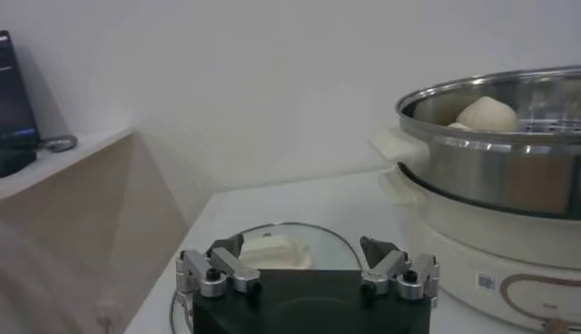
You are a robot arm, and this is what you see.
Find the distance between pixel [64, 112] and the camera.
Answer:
0.757 m.
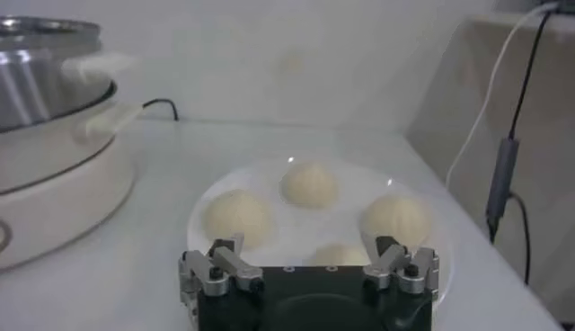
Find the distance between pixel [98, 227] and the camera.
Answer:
0.375 m.
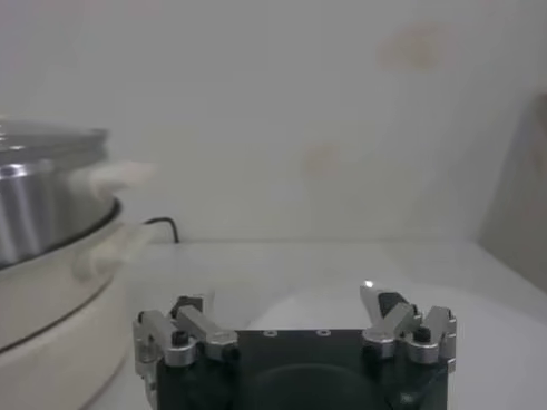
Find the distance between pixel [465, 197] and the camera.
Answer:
0.639 m.
